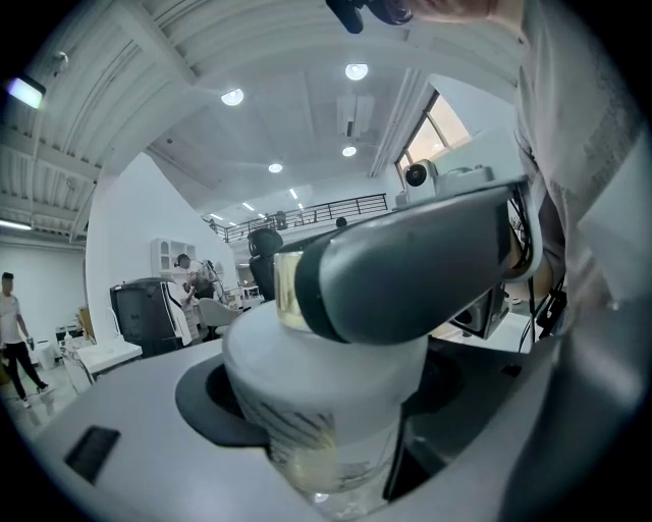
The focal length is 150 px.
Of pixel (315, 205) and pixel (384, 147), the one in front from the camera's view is pixel (384, 147).
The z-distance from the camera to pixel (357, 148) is 5.27 metres.
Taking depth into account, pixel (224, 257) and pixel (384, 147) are 6.64 metres apart.
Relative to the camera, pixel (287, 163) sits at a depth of 5.84 metres.
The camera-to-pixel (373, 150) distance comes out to 5.36 metres.
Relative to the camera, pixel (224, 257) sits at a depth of 4.39 metres.
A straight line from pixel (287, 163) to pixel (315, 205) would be 2.17 metres long.
